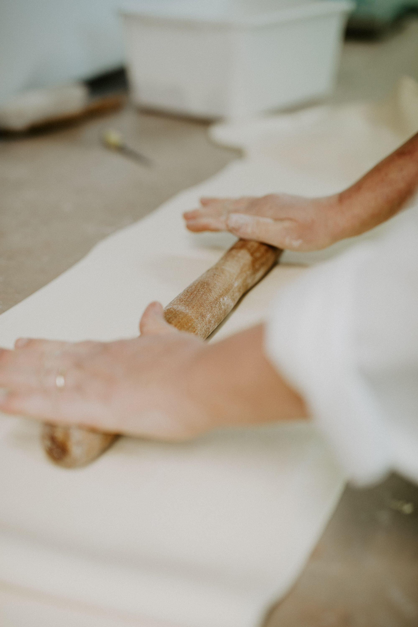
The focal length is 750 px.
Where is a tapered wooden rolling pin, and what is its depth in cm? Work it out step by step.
Location: (185, 318)
Opposite edges: (55, 461), (264, 245)
Size in the image = sqrt((264 - 55)**2 + (461 - 245)**2) = 301 px
Real size ~ 28.0 cm
Depth = focal length * real size / size in the image = 750 * 28.0 / 301 = 69.8 cm
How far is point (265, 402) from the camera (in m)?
0.511
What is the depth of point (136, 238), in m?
0.889
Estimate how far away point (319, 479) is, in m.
0.588
